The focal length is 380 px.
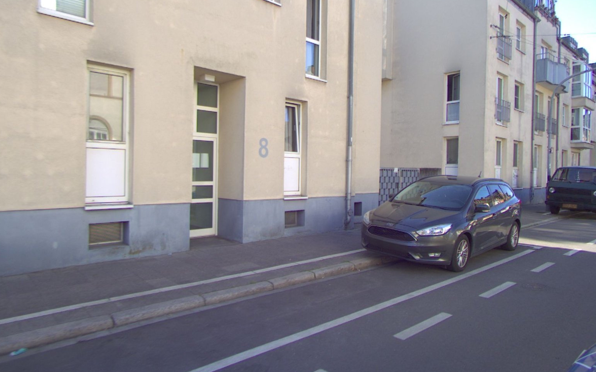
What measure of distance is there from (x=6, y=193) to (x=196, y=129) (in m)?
3.71

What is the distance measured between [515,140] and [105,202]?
58.2ft

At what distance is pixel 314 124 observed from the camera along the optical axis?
9.02 metres

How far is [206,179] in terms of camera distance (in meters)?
8.24

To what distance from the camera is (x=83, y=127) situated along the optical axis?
5.64 metres

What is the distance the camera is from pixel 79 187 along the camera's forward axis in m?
5.65

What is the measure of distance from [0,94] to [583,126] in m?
29.5

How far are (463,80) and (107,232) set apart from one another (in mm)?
15189

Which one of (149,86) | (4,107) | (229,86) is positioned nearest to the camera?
(4,107)

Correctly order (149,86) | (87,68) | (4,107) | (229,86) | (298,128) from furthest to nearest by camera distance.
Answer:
(298,128) → (229,86) → (149,86) → (87,68) → (4,107)

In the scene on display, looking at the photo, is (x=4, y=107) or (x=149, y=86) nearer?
(x=4, y=107)

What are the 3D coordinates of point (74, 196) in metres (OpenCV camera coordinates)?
(-3.37, 0.15, 5.61)

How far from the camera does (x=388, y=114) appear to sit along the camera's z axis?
62.5ft

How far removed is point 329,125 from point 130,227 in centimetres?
517

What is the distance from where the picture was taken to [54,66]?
5328mm

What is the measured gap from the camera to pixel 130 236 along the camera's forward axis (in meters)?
6.20

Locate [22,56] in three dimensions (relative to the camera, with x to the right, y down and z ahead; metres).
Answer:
(-3.80, -1.73, 5.05)

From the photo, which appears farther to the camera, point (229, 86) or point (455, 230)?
point (229, 86)

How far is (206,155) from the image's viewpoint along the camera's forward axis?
27.0 ft

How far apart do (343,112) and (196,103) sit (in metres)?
3.71

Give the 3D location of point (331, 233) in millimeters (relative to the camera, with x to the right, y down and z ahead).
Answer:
(770, 1063, 8937)

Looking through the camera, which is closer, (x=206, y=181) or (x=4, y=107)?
(x=4, y=107)

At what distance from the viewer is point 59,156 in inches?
214
